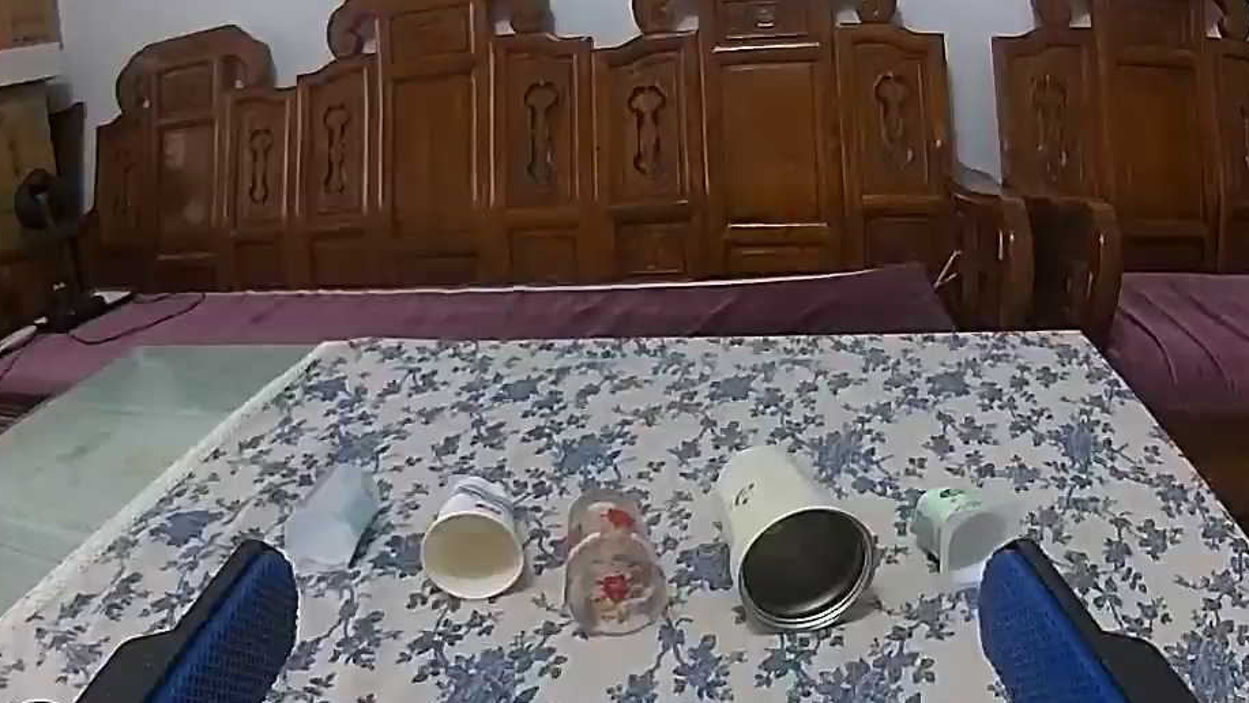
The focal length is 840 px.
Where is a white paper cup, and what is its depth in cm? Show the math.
Location: (474, 540)
Edge pixels: (433, 516), (523, 567)
Span in pixels = sqrt((523 - 433)^2 + (567 - 516)^2) = 103 px
Physical span: about 7.3 cm
Distance from the camera = focal length * physical span / span in pixels = 840 * 7.3 / 103 = 59.5 cm
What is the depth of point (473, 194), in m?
1.733
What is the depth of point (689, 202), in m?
1.645
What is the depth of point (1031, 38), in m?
1.487
